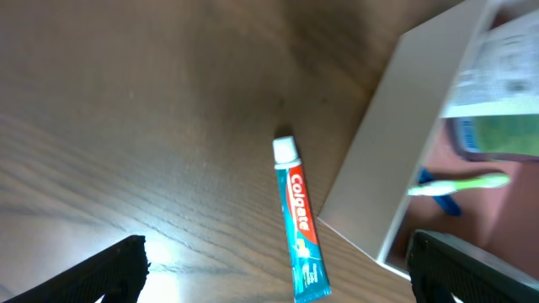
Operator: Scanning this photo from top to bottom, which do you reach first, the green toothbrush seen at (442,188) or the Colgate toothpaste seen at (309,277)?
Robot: The green toothbrush
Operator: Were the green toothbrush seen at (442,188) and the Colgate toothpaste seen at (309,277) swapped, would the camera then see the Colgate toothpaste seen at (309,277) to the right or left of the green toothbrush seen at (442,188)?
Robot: Right
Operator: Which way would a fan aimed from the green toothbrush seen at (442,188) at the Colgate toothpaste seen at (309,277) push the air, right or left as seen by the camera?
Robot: Left
